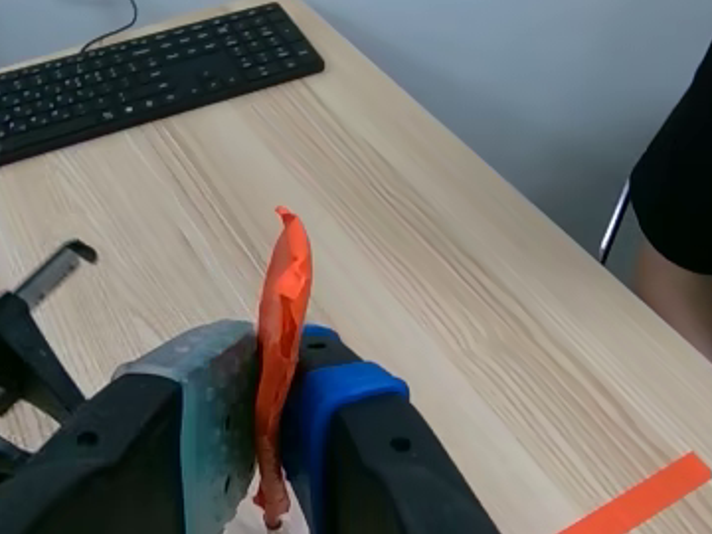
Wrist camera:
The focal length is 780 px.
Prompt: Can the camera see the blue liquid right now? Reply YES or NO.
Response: NO

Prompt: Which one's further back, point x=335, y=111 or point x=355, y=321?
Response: point x=335, y=111

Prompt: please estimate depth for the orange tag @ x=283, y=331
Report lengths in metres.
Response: 0.111 metres

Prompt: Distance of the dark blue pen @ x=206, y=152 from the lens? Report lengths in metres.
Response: not in frame

